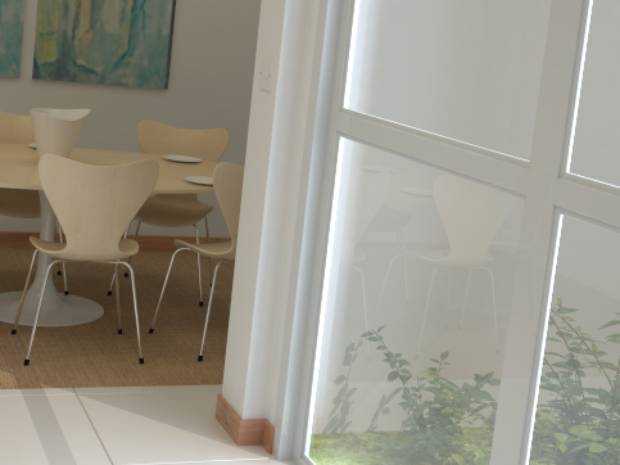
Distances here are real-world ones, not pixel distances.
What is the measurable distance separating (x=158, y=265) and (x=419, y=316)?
3773mm

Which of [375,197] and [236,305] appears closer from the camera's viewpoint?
[375,197]

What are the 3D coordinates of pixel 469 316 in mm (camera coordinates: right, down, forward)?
(418, 220, 3012)

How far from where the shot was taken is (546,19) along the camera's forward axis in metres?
2.71

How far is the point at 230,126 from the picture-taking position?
7.20m

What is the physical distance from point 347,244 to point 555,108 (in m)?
1.23

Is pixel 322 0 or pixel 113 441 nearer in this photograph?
pixel 322 0

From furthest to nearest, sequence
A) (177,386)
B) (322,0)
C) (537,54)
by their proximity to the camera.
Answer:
(177,386), (322,0), (537,54)

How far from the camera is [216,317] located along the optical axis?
5.84 meters

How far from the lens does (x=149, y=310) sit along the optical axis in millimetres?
5847

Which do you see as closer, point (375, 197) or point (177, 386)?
point (375, 197)

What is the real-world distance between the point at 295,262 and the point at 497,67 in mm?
1311

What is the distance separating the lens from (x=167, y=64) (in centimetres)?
695

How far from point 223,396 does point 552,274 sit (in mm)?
2005

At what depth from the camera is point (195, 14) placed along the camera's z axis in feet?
22.8

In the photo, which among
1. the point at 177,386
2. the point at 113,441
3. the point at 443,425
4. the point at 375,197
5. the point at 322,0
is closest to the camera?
the point at 443,425

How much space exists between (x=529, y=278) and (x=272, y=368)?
1621 millimetres

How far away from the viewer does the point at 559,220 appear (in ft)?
8.66

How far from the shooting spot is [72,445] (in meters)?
4.02

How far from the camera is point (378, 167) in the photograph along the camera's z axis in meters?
3.54

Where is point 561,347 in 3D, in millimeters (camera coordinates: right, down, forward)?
(575, 261, 2628)

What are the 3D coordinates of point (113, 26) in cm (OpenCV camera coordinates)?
(-118, -124, 677)

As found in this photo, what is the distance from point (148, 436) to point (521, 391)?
183cm
